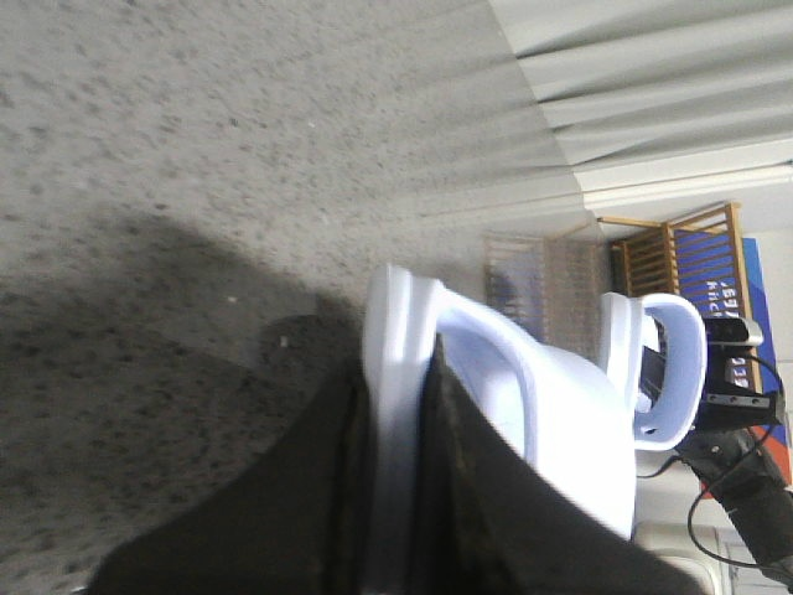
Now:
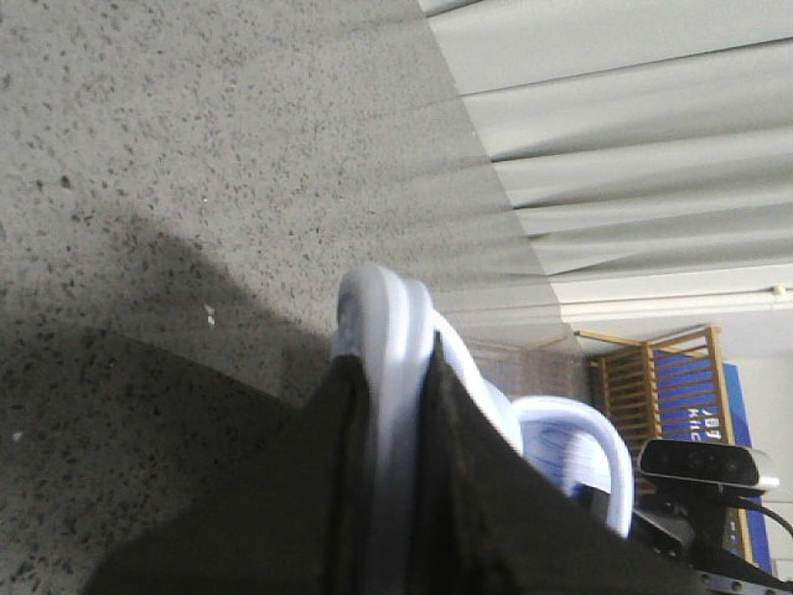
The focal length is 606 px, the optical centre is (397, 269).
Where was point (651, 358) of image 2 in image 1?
[671, 238]
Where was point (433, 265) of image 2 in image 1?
[469, 166]
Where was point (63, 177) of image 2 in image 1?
[223, 125]
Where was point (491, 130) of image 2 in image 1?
[515, 27]
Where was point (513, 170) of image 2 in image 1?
[537, 65]
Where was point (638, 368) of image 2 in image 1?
[659, 248]
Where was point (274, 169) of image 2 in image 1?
[346, 96]
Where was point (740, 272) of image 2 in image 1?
[759, 147]
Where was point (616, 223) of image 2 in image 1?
[637, 109]
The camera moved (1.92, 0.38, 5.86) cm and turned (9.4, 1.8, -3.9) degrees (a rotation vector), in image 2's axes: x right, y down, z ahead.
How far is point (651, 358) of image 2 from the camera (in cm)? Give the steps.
Match in image 1: (671, 238)
Lens distortion: small
Corrected for the turn = (671, 238) rotated by (-9.4, -1.8, 3.9) degrees = (648, 355)
Shift in x = 648 - 651 = -3 px, too small to triangulate
Estimated depth ≈ 121.0 cm
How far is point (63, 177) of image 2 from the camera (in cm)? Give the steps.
Match in image 1: (223, 125)
Lens distortion: small
Corrected for the turn = (223, 125) rotated by (-9.4, -1.8, 3.9) degrees = (214, 214)
Shift in x = 214 - 63 = 151 px
Pixels from centre = 214 - 397 = -183 px
Depth = (focal length * move right - pixels from centre * move ahead) / shift = (606 * 1.92 - (-183) * 5.86) / 151 = (1163.52 - (-1072.38)) / 151 = 2235.9 / 151 = 14.8 cm
